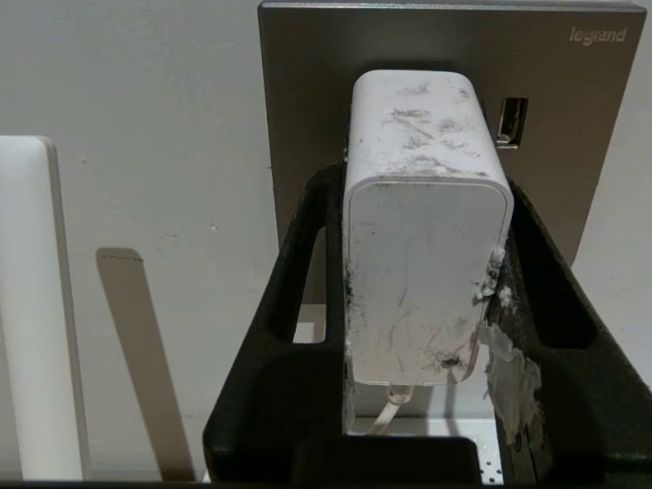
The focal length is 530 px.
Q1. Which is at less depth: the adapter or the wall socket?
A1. That would be the adapter.

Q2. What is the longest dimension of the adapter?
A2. I'd say 7.2 centimetres.

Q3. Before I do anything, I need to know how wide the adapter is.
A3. The adapter: about 3.0 centimetres.

